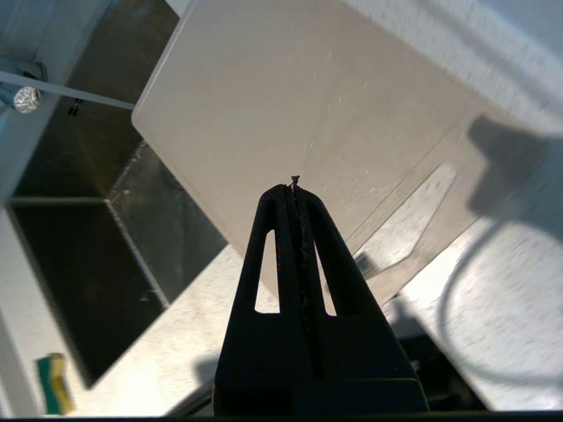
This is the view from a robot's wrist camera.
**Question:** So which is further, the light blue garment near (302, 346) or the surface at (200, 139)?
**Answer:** can't see any light blue garment

